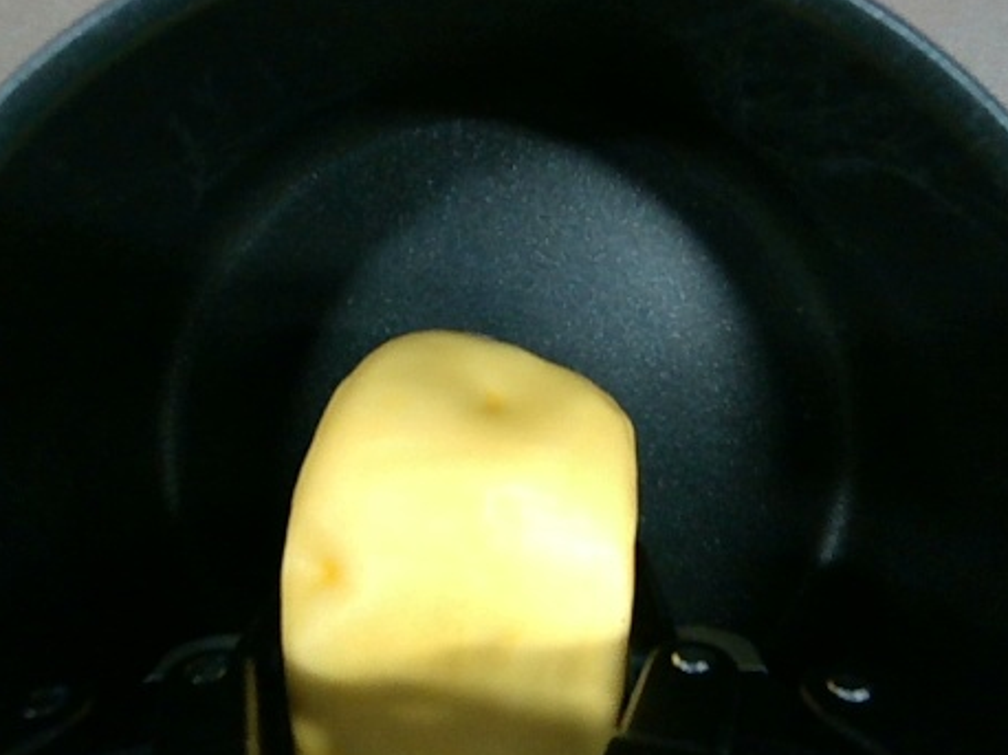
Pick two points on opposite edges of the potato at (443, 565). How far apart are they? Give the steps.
Real size: about 5.1 cm
Endpoints: (282, 565), (634, 565)
Size in the image = 634 - 282 = 352 px
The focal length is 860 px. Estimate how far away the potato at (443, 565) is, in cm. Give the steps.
Distance = focal length * real size / size in the image = 860 * 5.1 / 352 = 12.5 cm
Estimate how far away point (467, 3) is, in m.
0.124
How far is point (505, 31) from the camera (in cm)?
14.0
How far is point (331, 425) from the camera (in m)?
0.129
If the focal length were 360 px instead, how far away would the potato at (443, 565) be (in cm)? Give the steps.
Distance = focal length * real size / size in the image = 360 * 5.1 / 352 = 5.2 cm
